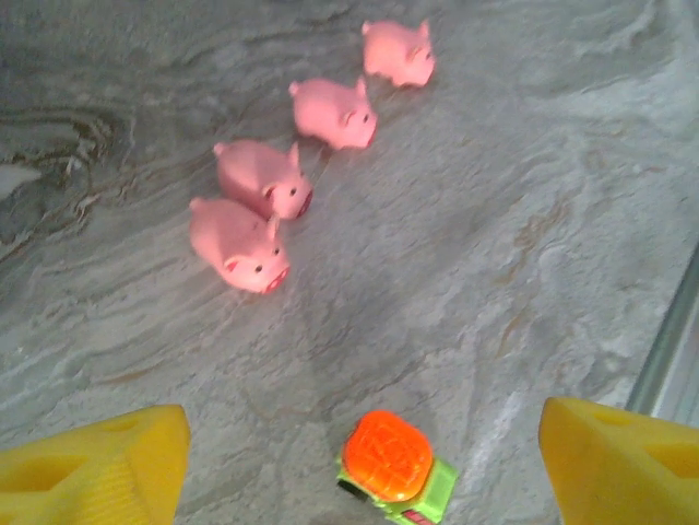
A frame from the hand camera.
which is nearer, the spot at pixel (x=631, y=469) or the spot at pixel (x=463, y=25)
Format: JSON Answer: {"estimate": "spot at pixel (x=631, y=469)"}
How far away does the spot at pixel (x=110, y=350) sit from the point where this was shot? [inches] Format: JSON Answer: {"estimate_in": 7.0}
What's the distance from my viewpoint to the spot at pixel (x=536, y=443)? [inches] Format: JSON Answer: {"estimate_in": 7.6}
Which is nearer in depth, the spot at pixel (x=647, y=359) or the spot at pixel (x=335, y=392)? Format: JSON Answer: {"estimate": "spot at pixel (x=335, y=392)"}
From the camera, how far is the spot at pixel (x=4, y=175)? [inches] Format: JSON Answer: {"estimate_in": 7.9}
